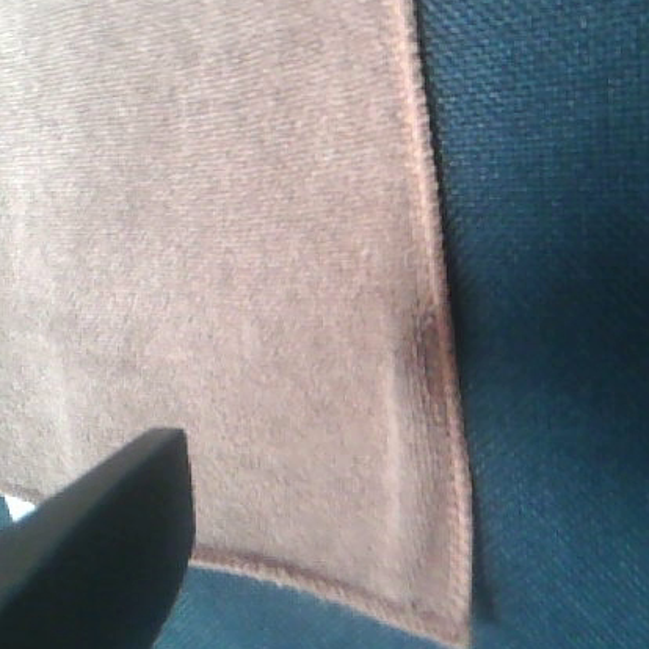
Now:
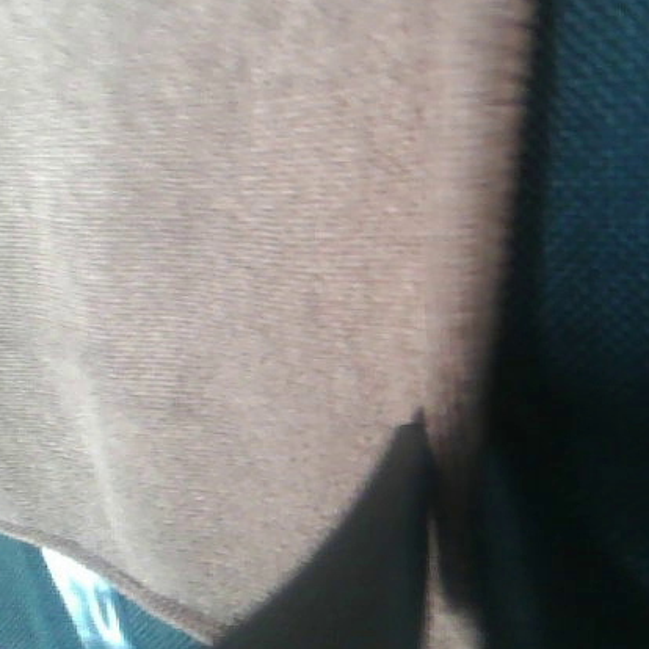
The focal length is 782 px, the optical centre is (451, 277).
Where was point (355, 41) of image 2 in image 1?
[250, 75]
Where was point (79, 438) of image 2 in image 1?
[42, 398]
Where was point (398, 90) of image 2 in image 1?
[280, 109]
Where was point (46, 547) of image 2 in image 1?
[10, 496]
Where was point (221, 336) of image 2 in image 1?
[157, 300]
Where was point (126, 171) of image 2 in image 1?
[85, 173]
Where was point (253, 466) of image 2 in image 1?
[181, 405]
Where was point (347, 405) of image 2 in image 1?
[250, 348]
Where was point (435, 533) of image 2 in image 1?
moved
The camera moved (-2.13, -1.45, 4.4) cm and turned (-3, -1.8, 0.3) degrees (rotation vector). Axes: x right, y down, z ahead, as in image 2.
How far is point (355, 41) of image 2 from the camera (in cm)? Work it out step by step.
Same point in image 1: (250, 75)
Lens distortion: small
With the camera's turn undone = (250, 75) rotated by (3, 1.8, -0.3) degrees = (272, 33)
Parallax in x = 272 - 355 = -83 px
Pixels from centre = 272 - 451 = -179 px
Depth = (focal length × move right - pixels from centre × move ahead) / parallax = (782 × (-2.13) - (-179) × 4.4) / (-83) = (-1665.66 - (-787.6)) / (-83) = -878.06 / (-83) = 10.6 cm
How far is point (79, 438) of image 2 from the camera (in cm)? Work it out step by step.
Same point in image 1: (42, 398)
Lens distortion: small
With the camera's turn undone = (42, 398) rotated by (3, 1.8, -0.3) degrees = (76, 357)
Parallax in y = 357 - 438 = -81 px
Pixels from centre = 357 - 277 = 80 px
Depth = (focal length × move down - pixels from centre × move ahead) / parallax = (782 × (-1.45) - 80 × 4.4) / (-81) = (-1133.9 - 352) / (-81) = -1485.9 / (-81) = 18.3 cm
